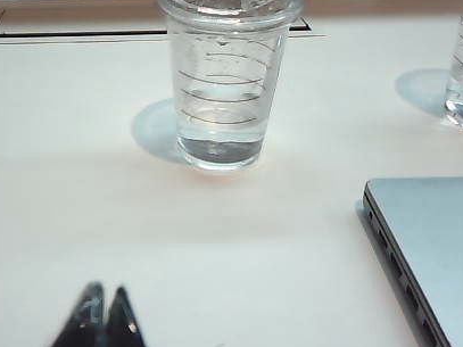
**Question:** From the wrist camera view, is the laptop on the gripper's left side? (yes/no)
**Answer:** no

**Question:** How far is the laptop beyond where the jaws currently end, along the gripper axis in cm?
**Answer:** 16.3 cm

